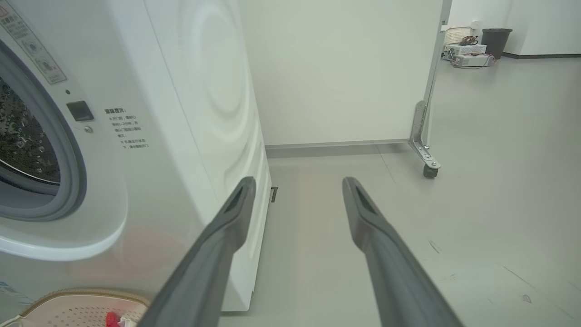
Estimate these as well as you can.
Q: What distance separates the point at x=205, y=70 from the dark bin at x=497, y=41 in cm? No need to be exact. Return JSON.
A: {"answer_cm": 384}
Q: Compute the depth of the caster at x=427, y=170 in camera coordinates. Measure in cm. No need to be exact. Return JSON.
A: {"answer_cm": 81}
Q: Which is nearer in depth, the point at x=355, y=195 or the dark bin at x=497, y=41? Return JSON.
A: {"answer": "point at x=355, y=195"}
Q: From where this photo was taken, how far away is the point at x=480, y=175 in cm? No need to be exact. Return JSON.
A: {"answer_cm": 81}
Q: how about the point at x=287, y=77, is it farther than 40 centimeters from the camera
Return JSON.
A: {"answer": true}
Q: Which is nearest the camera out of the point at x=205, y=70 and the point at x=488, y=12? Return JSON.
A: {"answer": "point at x=205, y=70"}
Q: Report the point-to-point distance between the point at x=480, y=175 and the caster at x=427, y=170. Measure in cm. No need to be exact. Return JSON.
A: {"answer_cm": 21}
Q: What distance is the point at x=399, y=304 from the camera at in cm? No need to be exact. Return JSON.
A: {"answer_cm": 6}
